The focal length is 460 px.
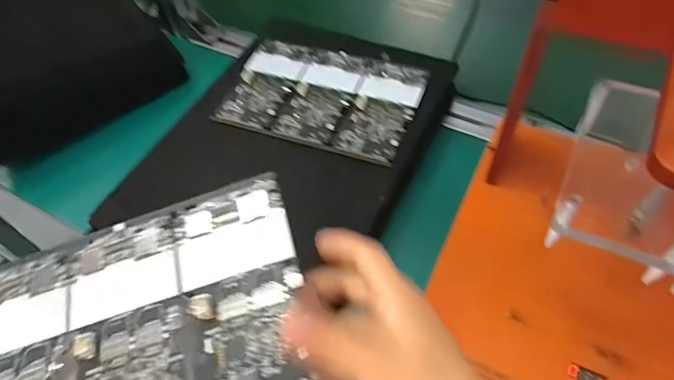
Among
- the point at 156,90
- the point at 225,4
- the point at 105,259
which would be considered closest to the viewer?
the point at 105,259

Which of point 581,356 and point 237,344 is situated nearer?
point 237,344

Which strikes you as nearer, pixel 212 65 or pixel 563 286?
pixel 563 286

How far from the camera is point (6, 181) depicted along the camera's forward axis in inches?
21.17

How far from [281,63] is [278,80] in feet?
0.097

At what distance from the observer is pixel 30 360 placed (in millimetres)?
262

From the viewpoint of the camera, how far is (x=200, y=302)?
0.253 m

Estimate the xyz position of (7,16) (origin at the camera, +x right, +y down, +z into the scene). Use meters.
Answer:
(-0.393, -0.206, 0.546)

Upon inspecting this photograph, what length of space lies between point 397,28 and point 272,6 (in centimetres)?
34.2

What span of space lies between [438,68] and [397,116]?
9.2 centimetres

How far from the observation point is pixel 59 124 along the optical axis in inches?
21.93

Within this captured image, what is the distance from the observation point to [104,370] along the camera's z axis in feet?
0.827

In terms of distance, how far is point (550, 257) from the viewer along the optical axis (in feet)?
1.148

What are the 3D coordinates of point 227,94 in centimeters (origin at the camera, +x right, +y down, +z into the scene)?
(-12.3, -10.8, 51.5)

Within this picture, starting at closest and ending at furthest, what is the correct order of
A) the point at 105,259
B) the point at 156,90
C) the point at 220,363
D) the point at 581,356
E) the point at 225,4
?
the point at 220,363
the point at 105,259
the point at 581,356
the point at 156,90
the point at 225,4

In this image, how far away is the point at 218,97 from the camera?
1.681ft

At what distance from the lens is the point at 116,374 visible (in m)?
0.249

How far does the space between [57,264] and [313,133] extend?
0.266 m

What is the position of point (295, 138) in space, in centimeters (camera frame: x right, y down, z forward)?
(-4.3, -5.4, 47.9)

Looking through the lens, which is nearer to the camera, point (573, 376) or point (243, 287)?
point (243, 287)

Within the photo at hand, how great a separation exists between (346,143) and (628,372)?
0.298 m

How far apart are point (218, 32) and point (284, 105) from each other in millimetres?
234

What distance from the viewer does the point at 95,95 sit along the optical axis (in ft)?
1.881
